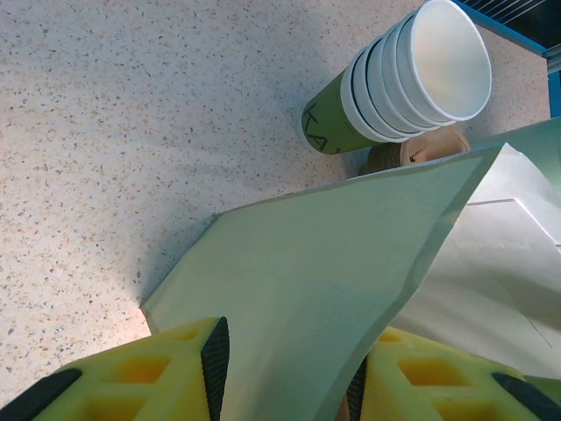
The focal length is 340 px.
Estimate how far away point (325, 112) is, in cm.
32.1
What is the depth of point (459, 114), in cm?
24.5
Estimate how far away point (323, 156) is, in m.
0.40
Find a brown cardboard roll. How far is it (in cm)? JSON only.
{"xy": [444, 142], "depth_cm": 36.7}
